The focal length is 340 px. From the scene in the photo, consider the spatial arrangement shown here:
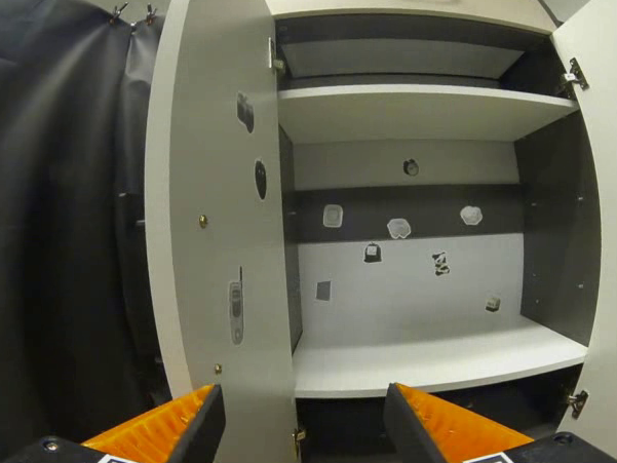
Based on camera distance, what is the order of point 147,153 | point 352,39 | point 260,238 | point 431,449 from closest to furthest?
point 431,449
point 147,153
point 260,238
point 352,39

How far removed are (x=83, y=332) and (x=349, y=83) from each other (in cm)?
81.4

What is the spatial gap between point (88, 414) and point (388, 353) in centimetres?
61.9

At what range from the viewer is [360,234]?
655mm

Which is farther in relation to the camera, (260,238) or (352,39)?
(352,39)

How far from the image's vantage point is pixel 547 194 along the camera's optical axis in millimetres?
490

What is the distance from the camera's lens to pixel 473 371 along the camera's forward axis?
1.226 ft

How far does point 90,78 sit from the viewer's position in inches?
23.35

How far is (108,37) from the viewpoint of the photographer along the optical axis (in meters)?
0.63

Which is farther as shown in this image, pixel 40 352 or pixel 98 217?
pixel 98 217

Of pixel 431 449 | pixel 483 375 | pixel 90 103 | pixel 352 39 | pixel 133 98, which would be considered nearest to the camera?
pixel 431 449

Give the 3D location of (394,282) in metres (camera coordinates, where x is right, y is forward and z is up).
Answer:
(0.178, 0.650, -0.119)

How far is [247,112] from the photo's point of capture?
0.26 meters

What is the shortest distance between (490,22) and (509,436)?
578 mm

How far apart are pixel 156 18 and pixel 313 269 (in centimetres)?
93.4

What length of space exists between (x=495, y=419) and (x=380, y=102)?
654mm

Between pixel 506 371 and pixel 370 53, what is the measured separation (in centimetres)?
64.2

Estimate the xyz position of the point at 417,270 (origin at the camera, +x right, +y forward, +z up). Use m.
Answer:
(0.223, 0.642, -0.090)

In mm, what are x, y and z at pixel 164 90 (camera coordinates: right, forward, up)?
(-71, 138, 80)

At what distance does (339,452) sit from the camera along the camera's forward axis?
432 millimetres

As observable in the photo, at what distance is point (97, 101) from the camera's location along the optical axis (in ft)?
2.05

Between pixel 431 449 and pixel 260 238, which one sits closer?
pixel 431 449

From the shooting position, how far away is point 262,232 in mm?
290
